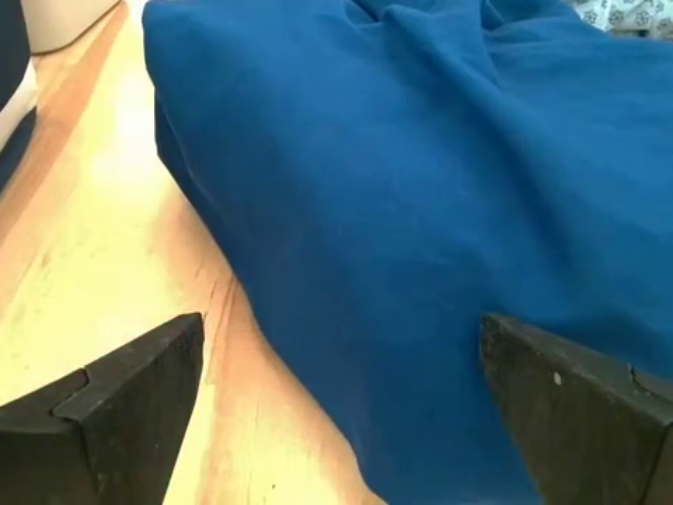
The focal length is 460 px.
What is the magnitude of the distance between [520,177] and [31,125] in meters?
0.263

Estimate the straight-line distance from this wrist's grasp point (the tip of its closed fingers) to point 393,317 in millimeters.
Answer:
13

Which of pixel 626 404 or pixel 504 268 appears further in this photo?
pixel 504 268

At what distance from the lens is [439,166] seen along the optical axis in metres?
0.119

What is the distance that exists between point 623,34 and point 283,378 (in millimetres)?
340

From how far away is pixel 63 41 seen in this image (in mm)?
310

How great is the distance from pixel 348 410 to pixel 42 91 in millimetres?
282

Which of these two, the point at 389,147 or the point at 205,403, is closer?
the point at 389,147

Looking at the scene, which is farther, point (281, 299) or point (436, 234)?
point (281, 299)

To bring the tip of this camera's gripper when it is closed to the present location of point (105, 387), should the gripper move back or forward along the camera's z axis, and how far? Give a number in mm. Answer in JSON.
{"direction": "back", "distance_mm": 45}

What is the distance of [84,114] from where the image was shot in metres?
0.266

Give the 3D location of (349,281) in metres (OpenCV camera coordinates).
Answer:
(0.003, 0.007, 0.118)

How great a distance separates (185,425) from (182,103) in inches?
4.55

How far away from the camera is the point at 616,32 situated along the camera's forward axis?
1.083ft

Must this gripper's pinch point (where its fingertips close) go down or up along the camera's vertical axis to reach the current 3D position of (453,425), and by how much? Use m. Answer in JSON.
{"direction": "down", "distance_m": 0.022}

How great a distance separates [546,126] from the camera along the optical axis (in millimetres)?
119

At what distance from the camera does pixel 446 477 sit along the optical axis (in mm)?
118

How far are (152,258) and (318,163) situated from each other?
11.2cm

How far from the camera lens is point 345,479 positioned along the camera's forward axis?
0.149 meters

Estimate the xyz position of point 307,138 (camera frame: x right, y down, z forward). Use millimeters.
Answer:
(-8, -32, 128)

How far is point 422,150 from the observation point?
0.122 metres

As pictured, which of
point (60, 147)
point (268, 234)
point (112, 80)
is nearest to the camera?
point (268, 234)

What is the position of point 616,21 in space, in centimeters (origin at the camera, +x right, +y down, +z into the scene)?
(19.0, -15.8, 32.4)

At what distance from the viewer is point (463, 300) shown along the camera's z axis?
0.359 feet

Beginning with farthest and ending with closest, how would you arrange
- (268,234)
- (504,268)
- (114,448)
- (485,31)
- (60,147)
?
(60,147), (485,31), (268,234), (504,268), (114,448)

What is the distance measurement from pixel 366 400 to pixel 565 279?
2.25 inches

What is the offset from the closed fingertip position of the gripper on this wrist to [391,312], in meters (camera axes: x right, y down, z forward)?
(0.011, -0.005, 0.004)
